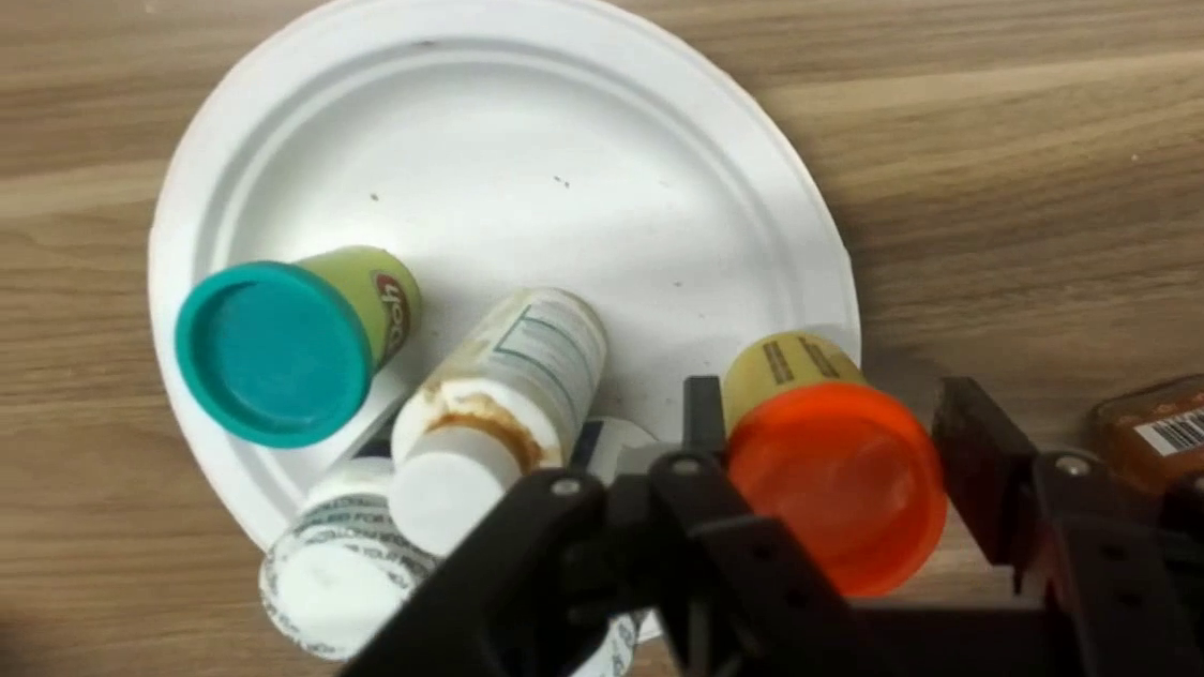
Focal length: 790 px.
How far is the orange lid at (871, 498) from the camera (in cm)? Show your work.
Physical size ≈ 4.6 cm
Edge pixels: (769, 400), (929, 553)
Apparent size = sqrt((929 - 769)^2 + (553 - 400)^2) = 221 px
Depth = focal length * physical size / apparent size = 790 * 4.6 / 221 = 16.4 cm
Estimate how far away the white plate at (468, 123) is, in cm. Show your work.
Physical size ≈ 20.1 cm
Edge pixels: (151, 311), (788, 144)
Apparent size = sqrt((788 - 151)^2 + (311 - 144)^2) = 659 px
Depth = focal length * physical size / apparent size = 790 * 20.1 / 659 = 24.1 cm
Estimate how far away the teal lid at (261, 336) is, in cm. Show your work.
Physical size ≈ 5.0 cm
Edge pixels: (216, 274), (332, 433)
Apparent size = sqrt((332 - 216)^2 + (433 - 274)^2) = 197 px
Depth = focal length * physical size / apparent size = 790 * 5.0 / 197 = 20.1 cm
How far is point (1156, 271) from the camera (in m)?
0.241
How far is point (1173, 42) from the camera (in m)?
0.220
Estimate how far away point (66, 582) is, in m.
0.301
